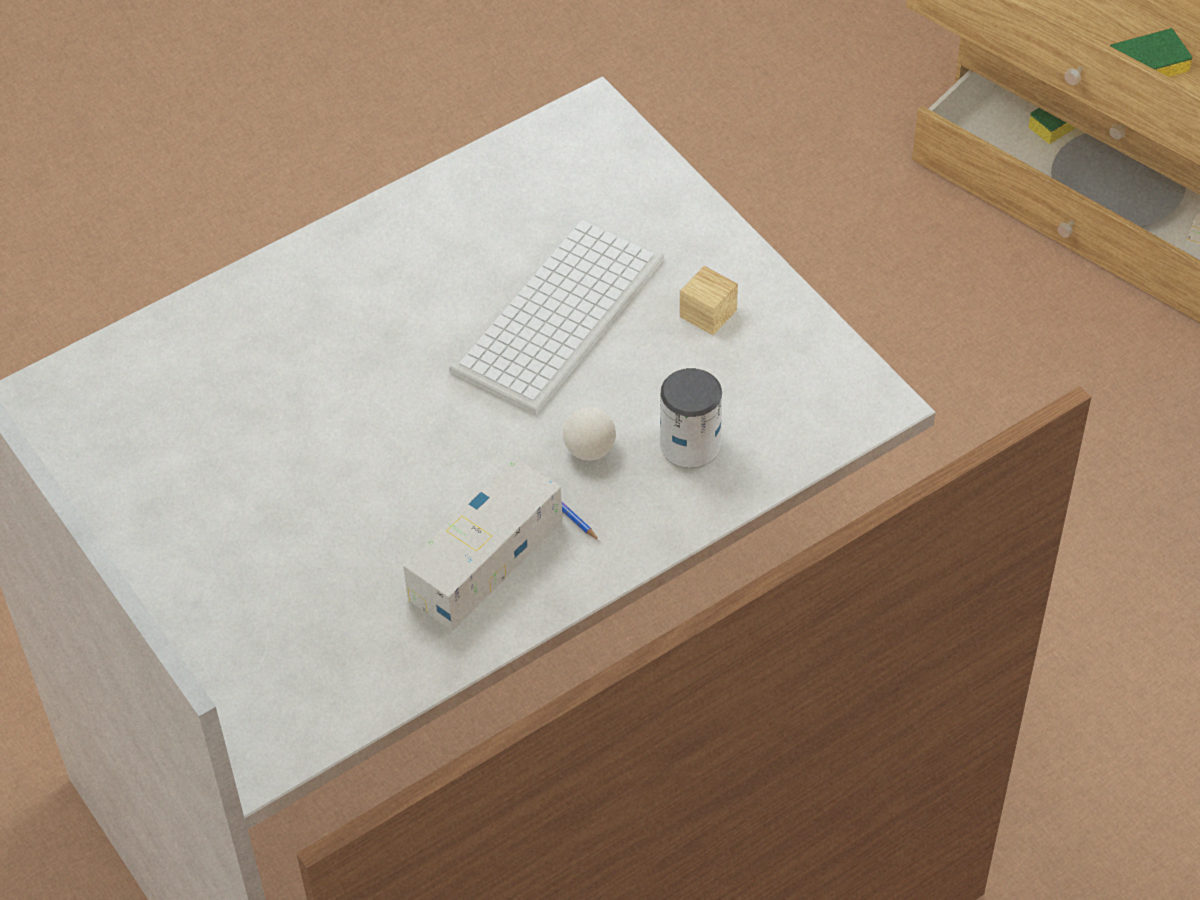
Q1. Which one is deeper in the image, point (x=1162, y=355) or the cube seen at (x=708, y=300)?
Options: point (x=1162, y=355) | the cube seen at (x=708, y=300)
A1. point (x=1162, y=355)

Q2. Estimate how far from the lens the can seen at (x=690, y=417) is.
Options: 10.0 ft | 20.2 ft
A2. 10.0 ft

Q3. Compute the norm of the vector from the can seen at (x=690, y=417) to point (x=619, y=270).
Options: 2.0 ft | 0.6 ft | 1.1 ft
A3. 1.1 ft

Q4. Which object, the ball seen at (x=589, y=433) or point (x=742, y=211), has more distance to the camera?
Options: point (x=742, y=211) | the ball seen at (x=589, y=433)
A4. point (x=742, y=211)

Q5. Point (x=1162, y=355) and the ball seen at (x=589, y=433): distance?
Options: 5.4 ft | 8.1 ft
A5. 5.4 ft

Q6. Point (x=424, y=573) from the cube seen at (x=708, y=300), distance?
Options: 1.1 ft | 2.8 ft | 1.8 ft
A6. 1.8 ft

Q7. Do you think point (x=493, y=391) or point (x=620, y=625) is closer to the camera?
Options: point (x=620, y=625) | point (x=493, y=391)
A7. point (x=493, y=391)

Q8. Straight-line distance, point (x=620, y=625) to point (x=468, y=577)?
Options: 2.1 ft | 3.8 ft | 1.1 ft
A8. 3.8 ft

